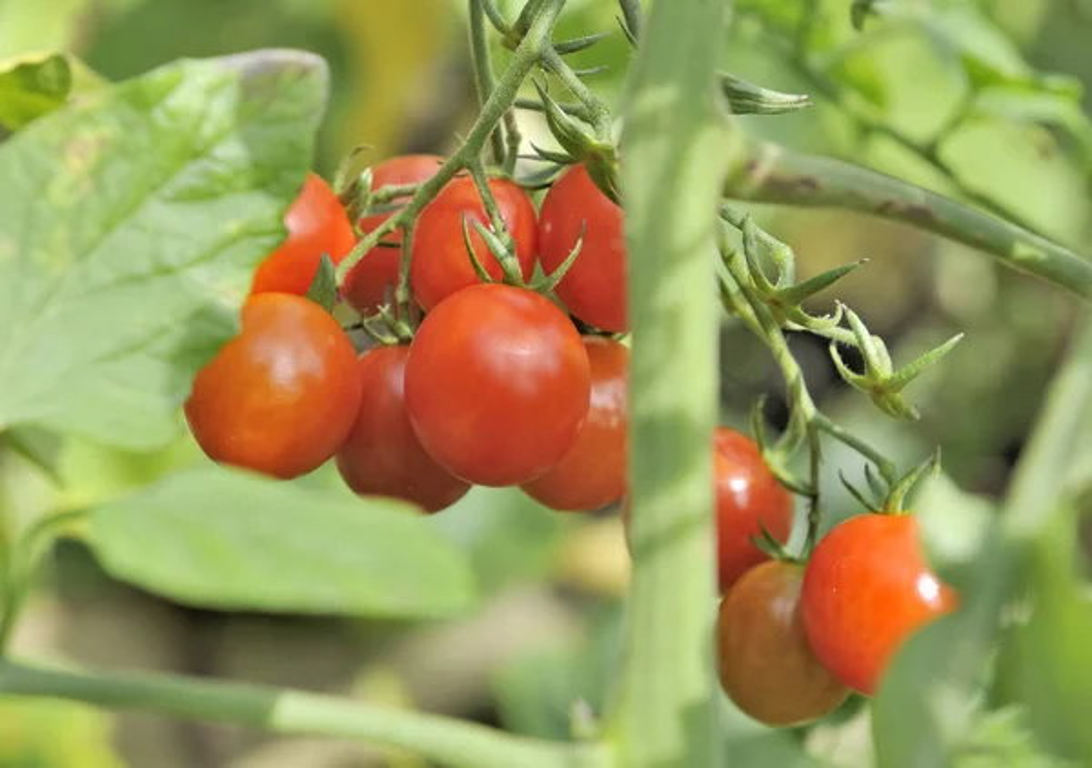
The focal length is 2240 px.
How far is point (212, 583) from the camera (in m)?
0.31
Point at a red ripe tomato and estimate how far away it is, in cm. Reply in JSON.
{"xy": [497, 384], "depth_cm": 34.0}
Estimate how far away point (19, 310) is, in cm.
31.4
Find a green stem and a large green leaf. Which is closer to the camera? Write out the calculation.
Green stem: at (858, 446), depth ≈ 36.2 cm
Large green leaf: at (279, 550), depth ≈ 31.9 cm
Depths: 31.9 < 36.2
Answer: large green leaf
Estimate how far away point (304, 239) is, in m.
0.35
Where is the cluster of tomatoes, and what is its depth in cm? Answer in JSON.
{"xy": [535, 417], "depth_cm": 33.9}
